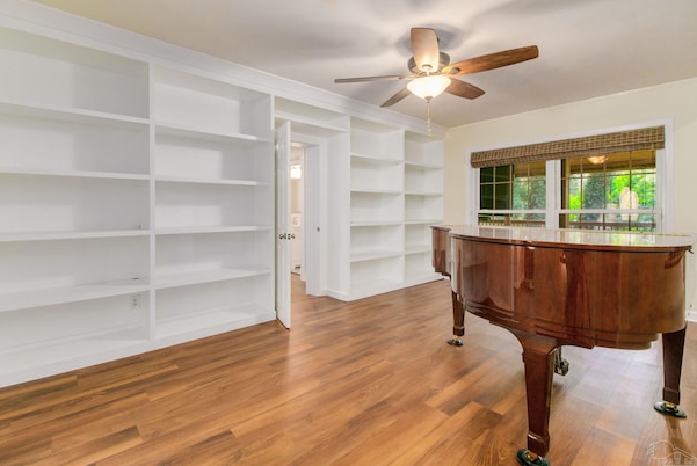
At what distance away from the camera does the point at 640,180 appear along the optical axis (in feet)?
13.2

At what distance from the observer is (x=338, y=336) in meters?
3.03

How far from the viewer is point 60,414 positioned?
1.84m

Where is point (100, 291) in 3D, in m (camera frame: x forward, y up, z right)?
(2.47, -0.44, -1.87)

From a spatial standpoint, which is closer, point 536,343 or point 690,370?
point 536,343

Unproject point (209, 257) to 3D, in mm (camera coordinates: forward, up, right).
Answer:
(3385, -256, -1429)

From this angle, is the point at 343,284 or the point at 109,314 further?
the point at 343,284

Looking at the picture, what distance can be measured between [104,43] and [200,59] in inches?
26.8

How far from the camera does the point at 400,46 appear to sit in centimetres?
279

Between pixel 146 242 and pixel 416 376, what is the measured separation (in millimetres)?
2376

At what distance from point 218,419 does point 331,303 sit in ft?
7.91

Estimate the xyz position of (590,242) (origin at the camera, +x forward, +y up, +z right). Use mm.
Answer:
(1453, -42, 1034)

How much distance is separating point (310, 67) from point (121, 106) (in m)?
1.70

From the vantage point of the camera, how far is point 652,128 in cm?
381

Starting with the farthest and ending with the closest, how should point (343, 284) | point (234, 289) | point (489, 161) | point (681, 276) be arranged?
point (489, 161), point (343, 284), point (234, 289), point (681, 276)

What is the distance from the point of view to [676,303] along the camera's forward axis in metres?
1.32

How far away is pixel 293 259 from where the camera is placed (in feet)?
20.3

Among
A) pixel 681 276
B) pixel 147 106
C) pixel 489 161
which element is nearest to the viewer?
pixel 681 276

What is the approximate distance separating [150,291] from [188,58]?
6.49ft

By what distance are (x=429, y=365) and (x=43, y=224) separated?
3.12 metres

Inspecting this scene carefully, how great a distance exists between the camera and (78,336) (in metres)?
2.64

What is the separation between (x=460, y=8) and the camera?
90.4 inches

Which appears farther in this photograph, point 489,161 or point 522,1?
point 489,161
